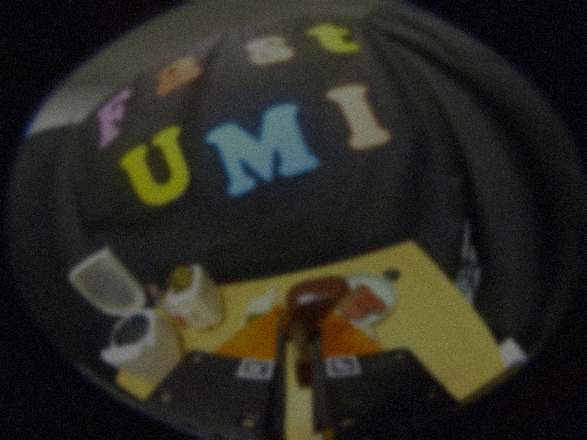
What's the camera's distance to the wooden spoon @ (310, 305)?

8.1 centimeters

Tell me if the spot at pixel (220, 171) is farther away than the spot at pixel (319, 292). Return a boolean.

true

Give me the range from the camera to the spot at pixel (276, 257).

77.4 centimeters

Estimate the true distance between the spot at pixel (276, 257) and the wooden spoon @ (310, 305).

70.8 centimeters

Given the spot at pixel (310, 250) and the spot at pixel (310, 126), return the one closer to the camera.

the spot at pixel (310, 126)

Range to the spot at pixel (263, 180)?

67.9 centimeters

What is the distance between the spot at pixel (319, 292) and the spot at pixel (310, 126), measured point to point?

67.0 centimeters

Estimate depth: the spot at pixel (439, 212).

60.2 centimeters

